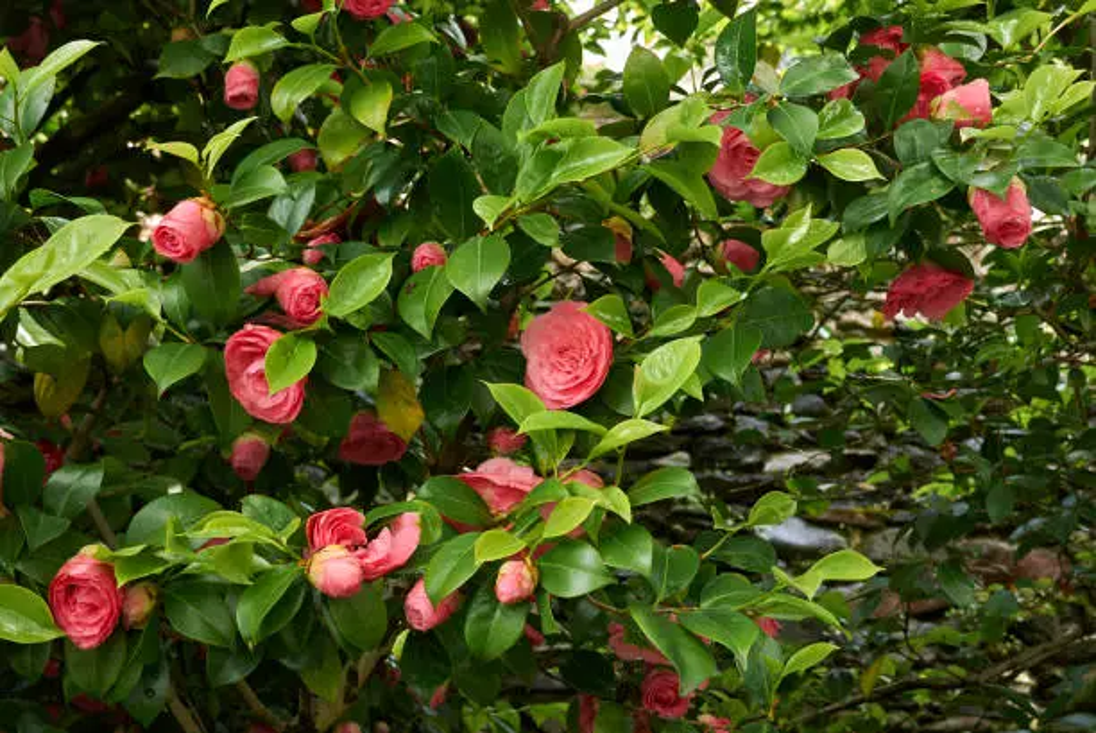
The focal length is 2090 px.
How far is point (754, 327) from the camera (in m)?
1.705
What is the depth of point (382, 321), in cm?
169.1
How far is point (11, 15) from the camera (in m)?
2.496
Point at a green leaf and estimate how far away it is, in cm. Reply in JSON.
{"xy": [676, 647], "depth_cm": 154.4}
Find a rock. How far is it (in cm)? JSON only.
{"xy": [803, 536], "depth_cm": 371.6}
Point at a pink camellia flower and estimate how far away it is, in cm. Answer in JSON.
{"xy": [566, 355], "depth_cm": 164.5}
